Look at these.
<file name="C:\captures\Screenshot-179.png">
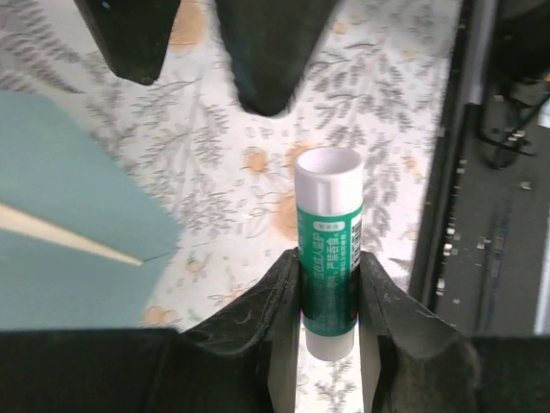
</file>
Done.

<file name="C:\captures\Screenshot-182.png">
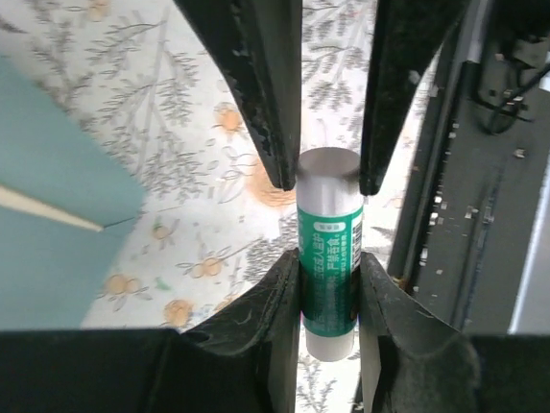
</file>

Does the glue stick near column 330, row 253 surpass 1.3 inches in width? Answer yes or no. No.
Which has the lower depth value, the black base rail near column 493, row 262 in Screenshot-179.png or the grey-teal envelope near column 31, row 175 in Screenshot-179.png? The grey-teal envelope.
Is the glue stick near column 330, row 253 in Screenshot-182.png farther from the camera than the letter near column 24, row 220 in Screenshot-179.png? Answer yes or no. No.
